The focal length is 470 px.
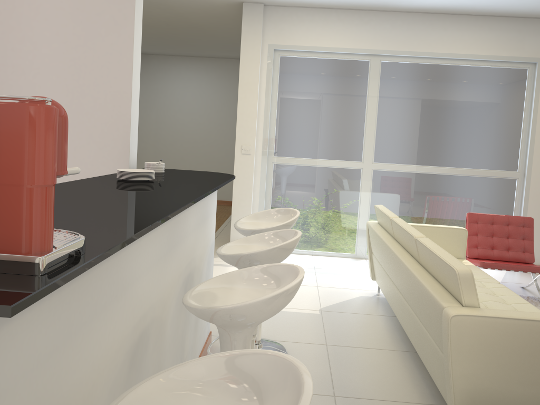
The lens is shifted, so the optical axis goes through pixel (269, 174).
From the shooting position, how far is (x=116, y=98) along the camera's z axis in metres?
3.24

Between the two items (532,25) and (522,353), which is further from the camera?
(532,25)

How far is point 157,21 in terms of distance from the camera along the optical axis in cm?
715

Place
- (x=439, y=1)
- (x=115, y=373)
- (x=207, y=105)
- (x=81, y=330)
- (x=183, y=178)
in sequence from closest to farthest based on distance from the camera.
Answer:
1. (x=81, y=330)
2. (x=115, y=373)
3. (x=183, y=178)
4. (x=439, y=1)
5. (x=207, y=105)

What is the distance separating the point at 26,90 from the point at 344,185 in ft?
13.0

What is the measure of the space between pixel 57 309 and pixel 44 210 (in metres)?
0.32

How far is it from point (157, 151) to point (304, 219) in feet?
17.0

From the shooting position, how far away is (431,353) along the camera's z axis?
2.63 metres

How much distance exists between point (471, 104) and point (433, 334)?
13.8ft

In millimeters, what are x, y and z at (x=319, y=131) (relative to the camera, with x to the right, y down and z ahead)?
(649, -565, 6080)

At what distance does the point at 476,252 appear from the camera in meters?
5.11

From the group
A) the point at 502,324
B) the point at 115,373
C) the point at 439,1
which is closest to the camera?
the point at 115,373

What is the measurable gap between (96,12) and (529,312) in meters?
3.16

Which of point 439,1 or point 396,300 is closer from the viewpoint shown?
point 396,300

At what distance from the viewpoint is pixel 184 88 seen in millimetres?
10175

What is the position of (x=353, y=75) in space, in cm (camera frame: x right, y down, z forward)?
(107, -128, 600)

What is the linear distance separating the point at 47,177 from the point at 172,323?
4.91 ft

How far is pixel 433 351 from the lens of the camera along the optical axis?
2584 millimetres

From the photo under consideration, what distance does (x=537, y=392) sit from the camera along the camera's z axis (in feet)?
7.08

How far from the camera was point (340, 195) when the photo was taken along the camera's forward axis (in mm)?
6123

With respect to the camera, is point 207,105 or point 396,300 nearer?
point 396,300

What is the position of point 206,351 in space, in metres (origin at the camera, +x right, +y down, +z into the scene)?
(-0.43, 1.19, 3.16)

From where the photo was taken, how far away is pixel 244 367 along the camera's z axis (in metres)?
1.10
